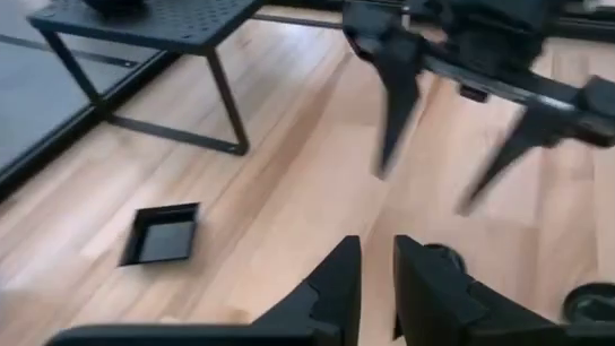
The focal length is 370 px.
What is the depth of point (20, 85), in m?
2.159
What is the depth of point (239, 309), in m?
0.295
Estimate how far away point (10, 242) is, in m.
0.354
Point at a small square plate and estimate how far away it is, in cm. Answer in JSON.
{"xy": [159, 240], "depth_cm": 34.0}
